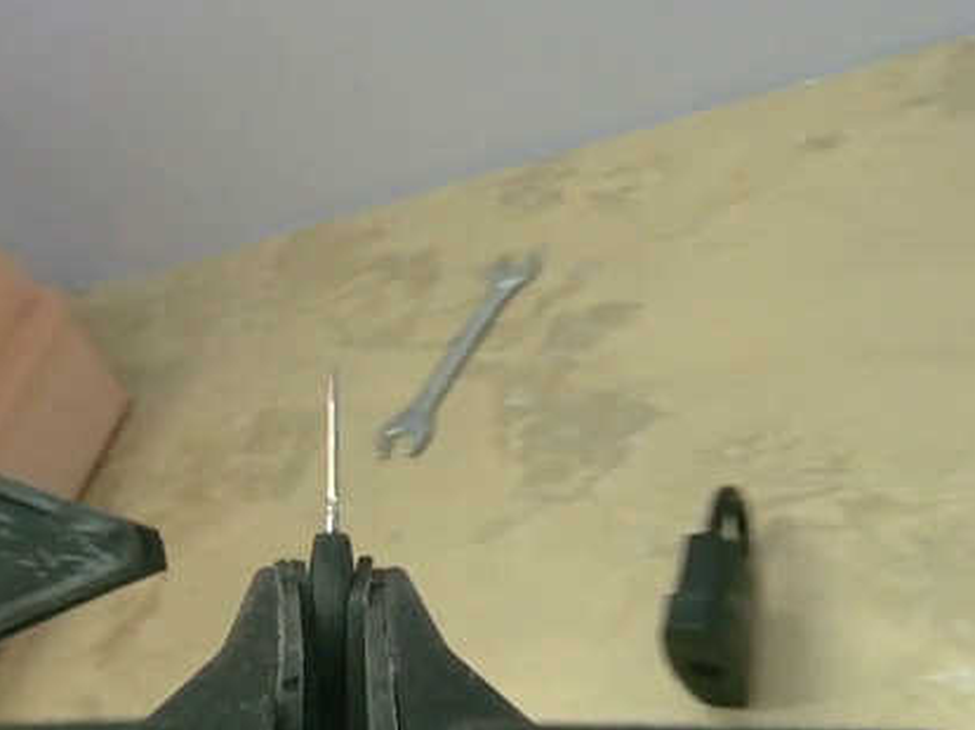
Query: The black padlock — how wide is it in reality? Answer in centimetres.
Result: ~3.4 cm
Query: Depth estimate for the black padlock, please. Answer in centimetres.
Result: ~39.1 cm
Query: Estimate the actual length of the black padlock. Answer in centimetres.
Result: ~8.9 cm
